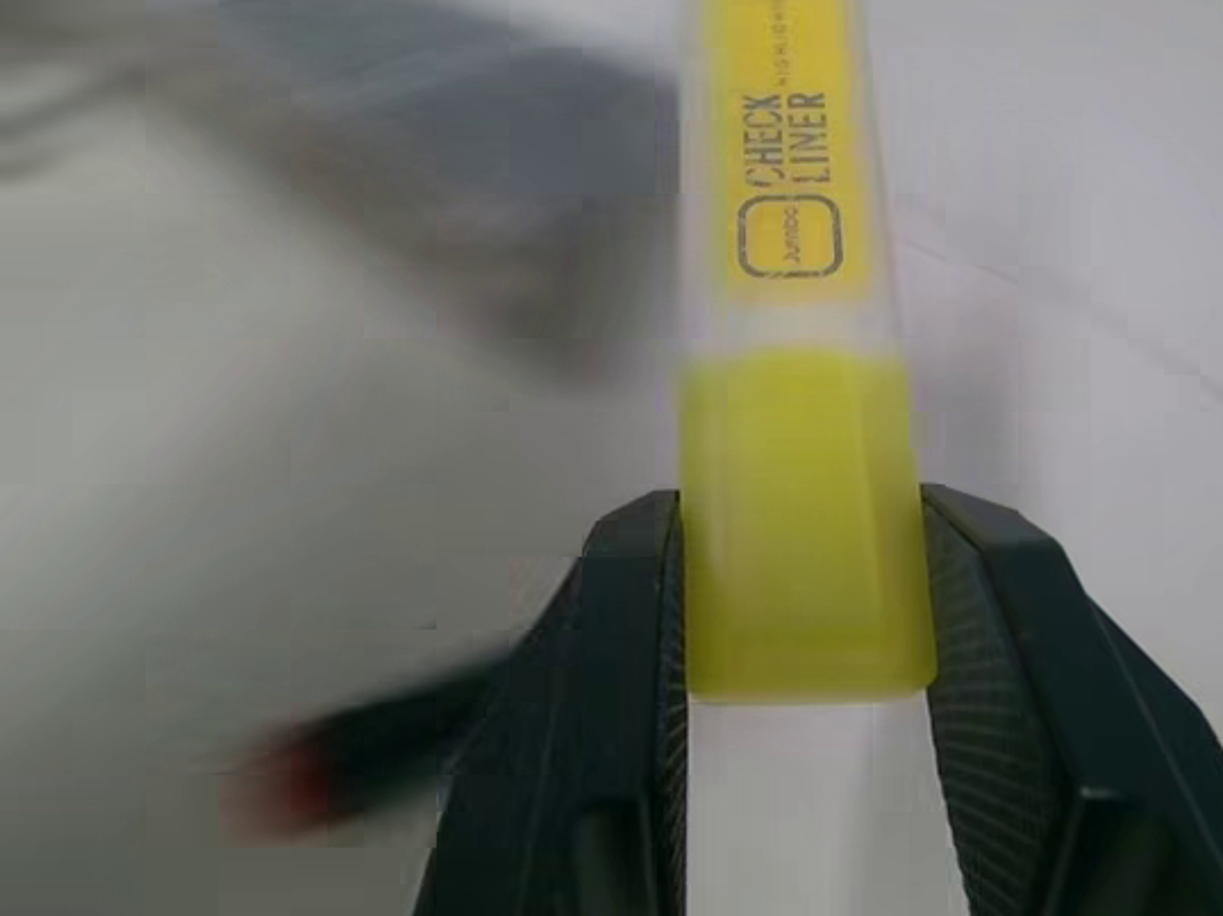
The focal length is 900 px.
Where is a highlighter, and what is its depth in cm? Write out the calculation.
Pixel: (789, 310)
Edge pixels: (684, 304), (891, 298)
Apparent size = √((891 − 684)² + (304 − 298)²) = 207 px
True size ≈ 2.3 cm
Distance = focal length × true size ÷ apparent size = 900 × 2.3 ÷ 207 = 10.0 cm
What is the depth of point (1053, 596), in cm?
7.0
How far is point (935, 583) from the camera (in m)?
0.084
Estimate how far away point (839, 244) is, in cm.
10.2
